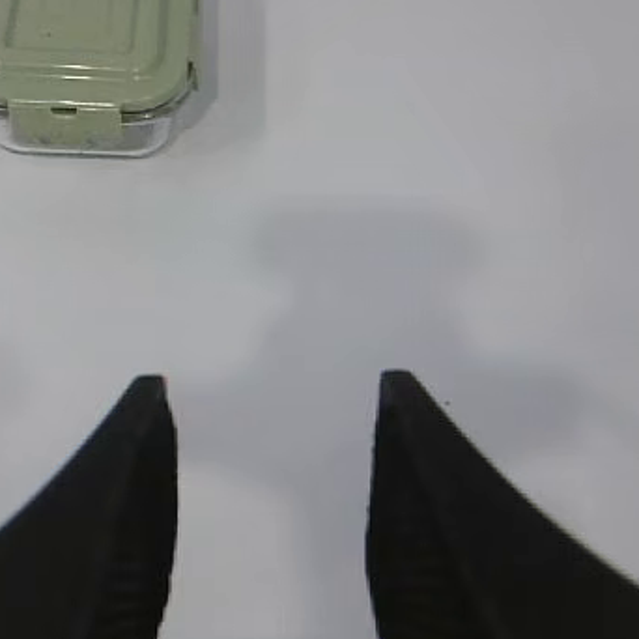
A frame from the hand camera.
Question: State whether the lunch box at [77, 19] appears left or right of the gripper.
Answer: left

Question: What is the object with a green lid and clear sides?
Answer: A food storage container.

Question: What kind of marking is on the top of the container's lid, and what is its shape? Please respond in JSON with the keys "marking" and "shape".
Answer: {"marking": "raised outline", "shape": "rounded rectangle"}

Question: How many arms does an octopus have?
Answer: An octopus has eight arms.

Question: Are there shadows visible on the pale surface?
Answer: Yes, there are.

